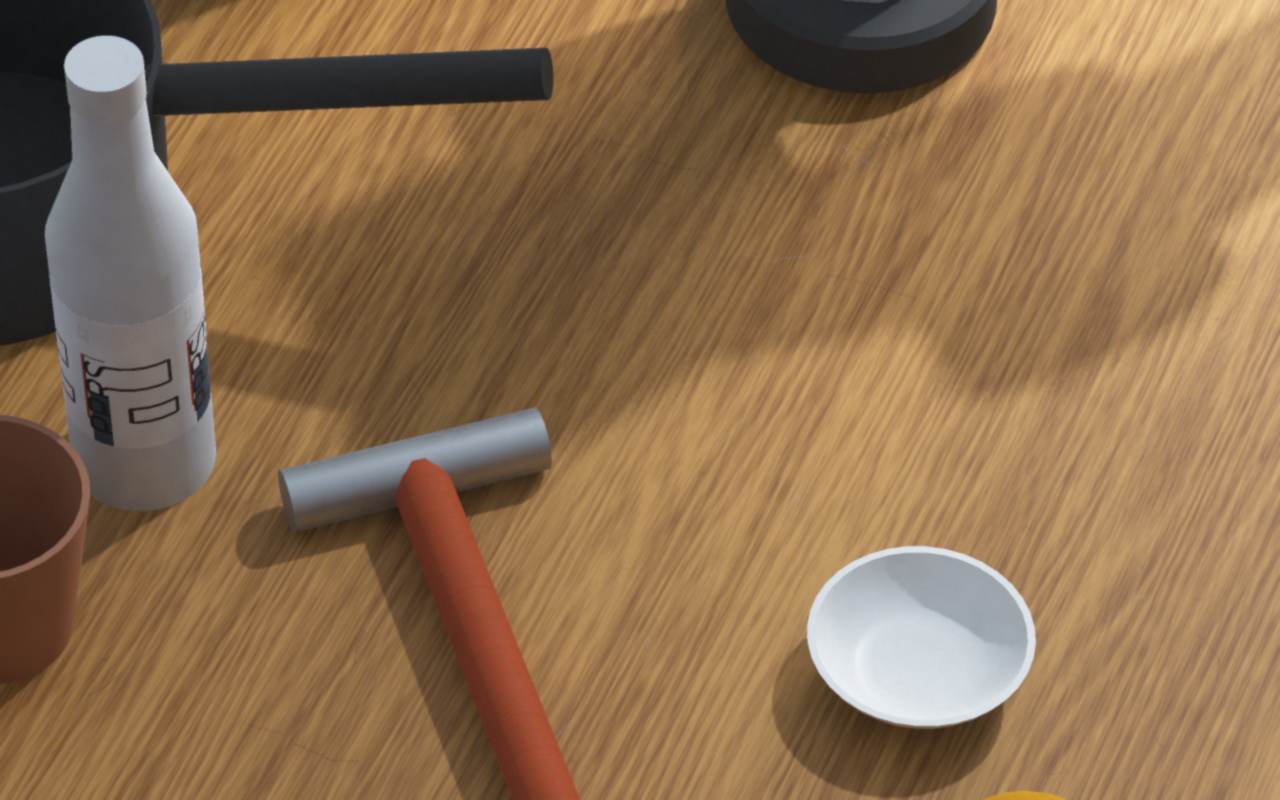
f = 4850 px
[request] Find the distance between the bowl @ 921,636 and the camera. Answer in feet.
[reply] Roughly 6.4 ft.
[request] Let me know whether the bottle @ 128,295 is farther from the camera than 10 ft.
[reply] No.
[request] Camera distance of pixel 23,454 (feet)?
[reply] Roughly 6.4 ft.
